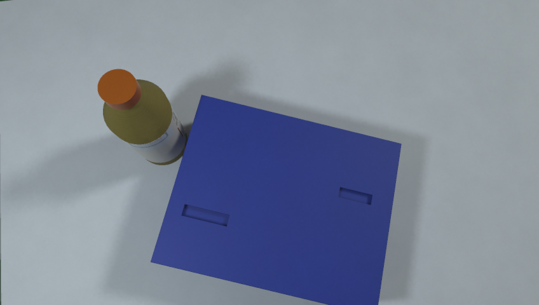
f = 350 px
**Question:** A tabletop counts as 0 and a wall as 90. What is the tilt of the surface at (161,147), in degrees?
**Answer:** 90

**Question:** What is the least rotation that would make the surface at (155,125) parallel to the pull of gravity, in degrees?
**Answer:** 27

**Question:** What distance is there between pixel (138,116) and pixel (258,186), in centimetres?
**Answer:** 13

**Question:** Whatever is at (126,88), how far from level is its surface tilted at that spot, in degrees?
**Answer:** 0

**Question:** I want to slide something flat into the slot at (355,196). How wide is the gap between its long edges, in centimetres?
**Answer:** 1

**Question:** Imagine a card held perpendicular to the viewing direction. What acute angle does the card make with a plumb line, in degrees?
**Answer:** 76

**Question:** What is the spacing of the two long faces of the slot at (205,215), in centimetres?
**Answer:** 1

